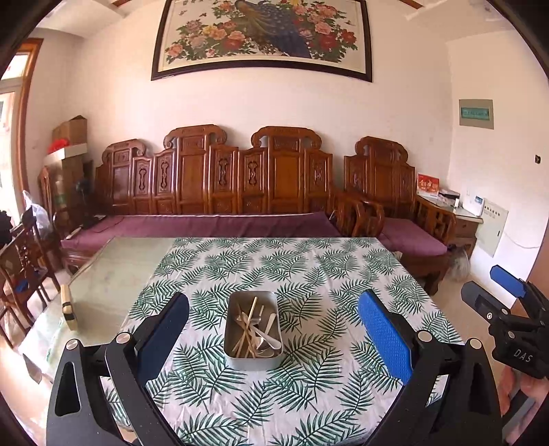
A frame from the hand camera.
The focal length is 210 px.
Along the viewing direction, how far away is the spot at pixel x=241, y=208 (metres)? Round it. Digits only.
1.5
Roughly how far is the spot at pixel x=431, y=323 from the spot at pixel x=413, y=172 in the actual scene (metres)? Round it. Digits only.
1.5
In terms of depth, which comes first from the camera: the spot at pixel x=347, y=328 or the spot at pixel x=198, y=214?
spot at pixel x=347, y=328
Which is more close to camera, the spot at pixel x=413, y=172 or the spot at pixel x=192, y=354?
spot at pixel x=192, y=354
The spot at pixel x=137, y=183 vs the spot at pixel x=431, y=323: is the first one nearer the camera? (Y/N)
N
